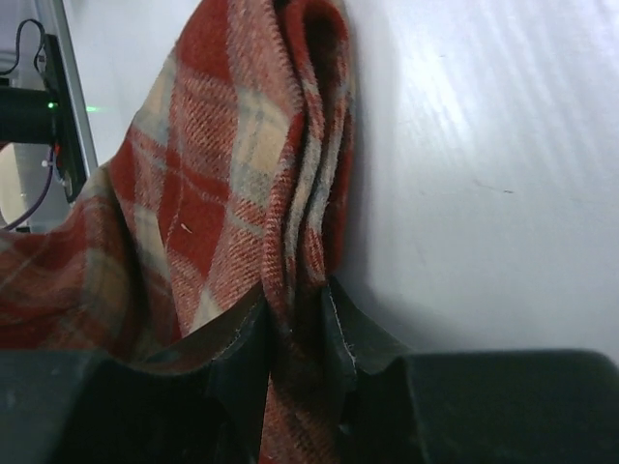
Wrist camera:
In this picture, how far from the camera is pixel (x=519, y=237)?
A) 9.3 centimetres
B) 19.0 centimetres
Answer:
A)
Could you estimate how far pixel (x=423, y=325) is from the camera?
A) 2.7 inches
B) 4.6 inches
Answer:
B)
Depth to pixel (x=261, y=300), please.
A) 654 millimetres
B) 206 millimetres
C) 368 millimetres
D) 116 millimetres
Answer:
D)
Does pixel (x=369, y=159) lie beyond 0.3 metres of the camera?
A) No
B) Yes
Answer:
A)
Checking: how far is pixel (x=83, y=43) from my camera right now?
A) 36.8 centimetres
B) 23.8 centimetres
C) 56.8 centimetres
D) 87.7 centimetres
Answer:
A)
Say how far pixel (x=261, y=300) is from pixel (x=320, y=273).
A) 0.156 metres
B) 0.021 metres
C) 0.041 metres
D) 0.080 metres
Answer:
B)
